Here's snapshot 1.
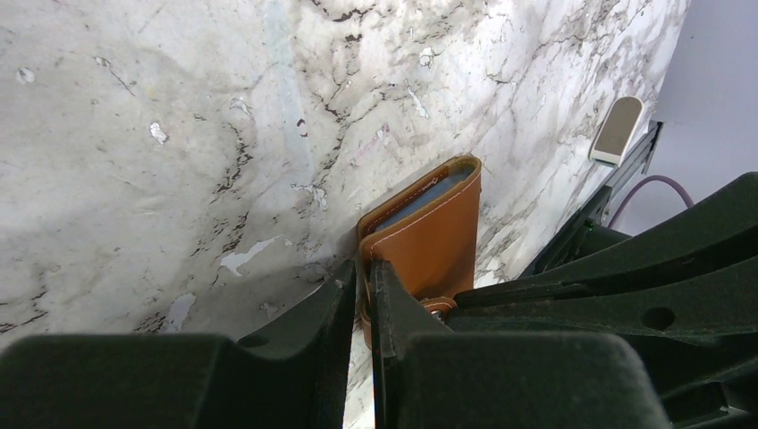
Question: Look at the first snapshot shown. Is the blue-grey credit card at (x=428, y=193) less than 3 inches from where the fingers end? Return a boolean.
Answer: true

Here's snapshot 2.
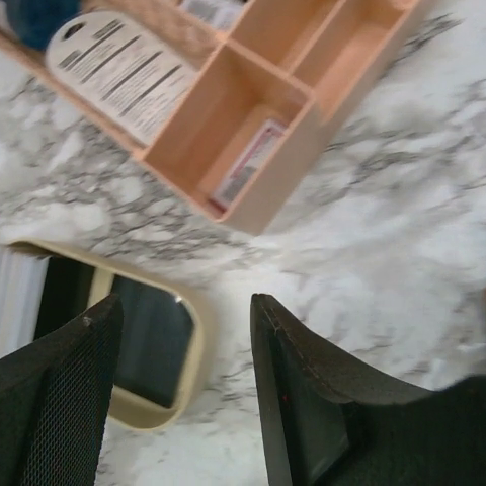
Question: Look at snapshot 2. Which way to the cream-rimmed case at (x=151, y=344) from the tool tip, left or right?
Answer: left

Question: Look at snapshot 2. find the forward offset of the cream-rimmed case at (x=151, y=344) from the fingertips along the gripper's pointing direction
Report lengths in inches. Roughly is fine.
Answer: around 3 inches

